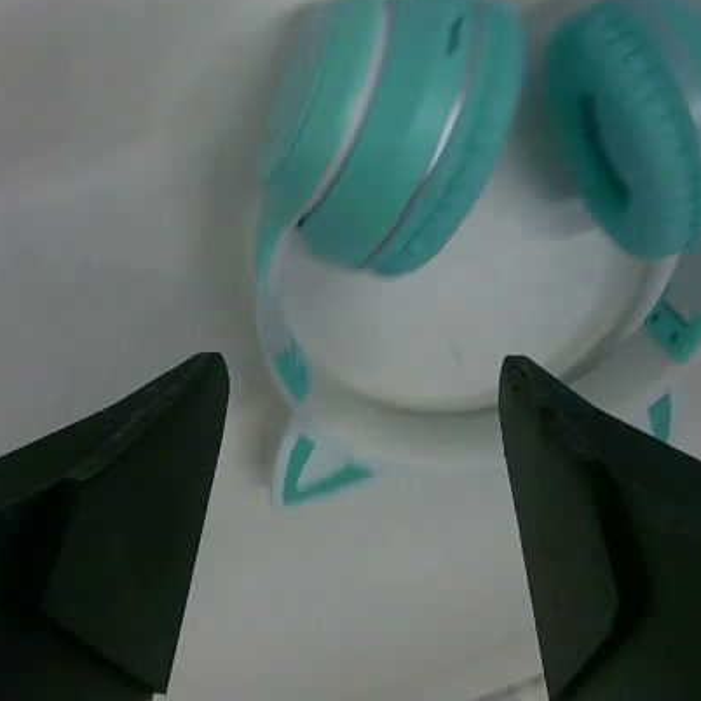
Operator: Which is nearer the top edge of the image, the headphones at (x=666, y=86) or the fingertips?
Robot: the headphones at (x=666, y=86)
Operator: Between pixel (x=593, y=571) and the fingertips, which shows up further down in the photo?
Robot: pixel (x=593, y=571)
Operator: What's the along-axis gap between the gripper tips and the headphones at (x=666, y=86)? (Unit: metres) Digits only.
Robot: 0.075
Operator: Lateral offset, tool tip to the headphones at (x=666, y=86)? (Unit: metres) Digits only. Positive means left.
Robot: -0.081
